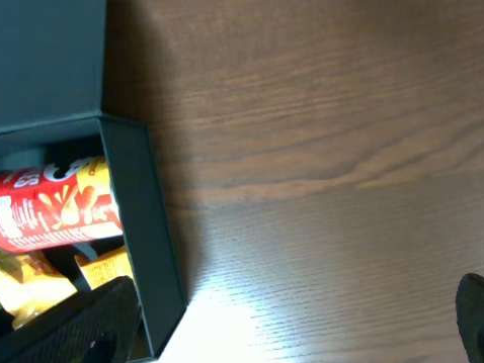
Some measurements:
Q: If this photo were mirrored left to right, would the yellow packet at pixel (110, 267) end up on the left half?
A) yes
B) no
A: B
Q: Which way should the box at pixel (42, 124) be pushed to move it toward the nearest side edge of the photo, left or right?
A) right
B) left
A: B
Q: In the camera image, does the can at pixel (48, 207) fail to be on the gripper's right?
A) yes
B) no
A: A
